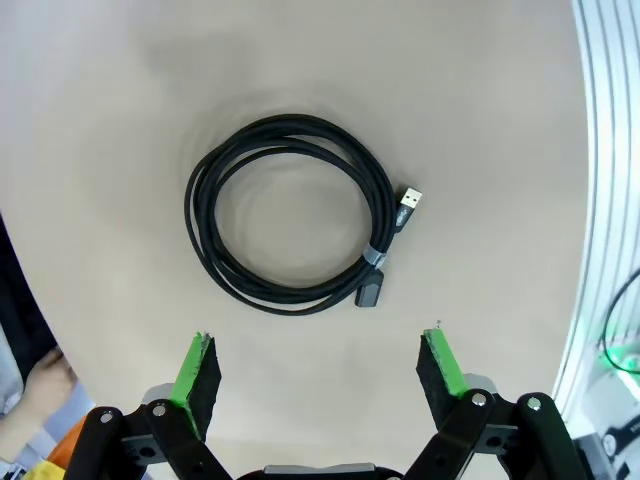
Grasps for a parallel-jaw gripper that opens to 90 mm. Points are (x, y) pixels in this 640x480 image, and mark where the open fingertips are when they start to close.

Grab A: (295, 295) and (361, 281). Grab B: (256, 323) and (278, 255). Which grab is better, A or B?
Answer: B

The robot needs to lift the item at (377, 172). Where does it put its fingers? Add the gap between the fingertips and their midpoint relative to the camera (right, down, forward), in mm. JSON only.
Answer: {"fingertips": [[311, 259], [342, 316]], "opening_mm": 56, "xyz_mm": [7, 34, 284]}

